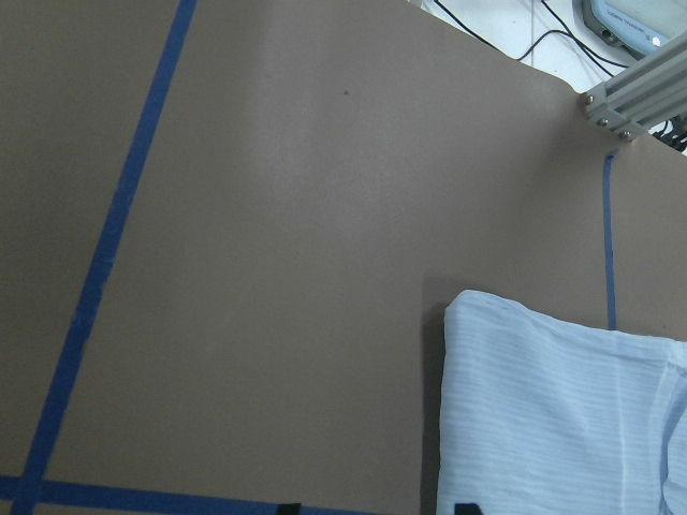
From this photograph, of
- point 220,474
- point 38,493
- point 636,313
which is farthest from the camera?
point 636,313

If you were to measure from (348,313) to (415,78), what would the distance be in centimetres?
20.7

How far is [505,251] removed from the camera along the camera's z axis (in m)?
0.396

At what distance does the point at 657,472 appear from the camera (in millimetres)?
403

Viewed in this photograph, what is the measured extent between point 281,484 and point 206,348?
0.282 ft

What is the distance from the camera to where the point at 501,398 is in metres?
0.348

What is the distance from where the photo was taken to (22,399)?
0.768 feet

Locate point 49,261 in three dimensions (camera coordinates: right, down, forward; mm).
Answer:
(-150, 0, 255)

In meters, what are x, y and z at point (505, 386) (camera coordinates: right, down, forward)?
(0.113, 0.089, 0.352)

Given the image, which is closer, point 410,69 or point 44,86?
point 44,86

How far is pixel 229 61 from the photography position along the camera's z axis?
0.332 metres

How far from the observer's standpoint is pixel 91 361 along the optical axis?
251 mm

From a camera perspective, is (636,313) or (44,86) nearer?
(44,86)

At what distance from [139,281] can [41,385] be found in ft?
0.221

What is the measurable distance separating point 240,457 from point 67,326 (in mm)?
113

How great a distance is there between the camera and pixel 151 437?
0.254m

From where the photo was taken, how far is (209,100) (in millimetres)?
319

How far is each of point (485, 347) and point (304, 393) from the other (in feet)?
0.434

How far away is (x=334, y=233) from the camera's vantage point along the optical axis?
333 mm

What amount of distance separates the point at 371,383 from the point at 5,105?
0.260 meters

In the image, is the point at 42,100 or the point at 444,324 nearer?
the point at 42,100

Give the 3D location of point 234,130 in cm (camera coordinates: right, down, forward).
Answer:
(-7.0, -8.4, 32.1)

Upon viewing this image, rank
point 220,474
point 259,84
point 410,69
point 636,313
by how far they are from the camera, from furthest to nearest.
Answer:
point 636,313, point 410,69, point 259,84, point 220,474
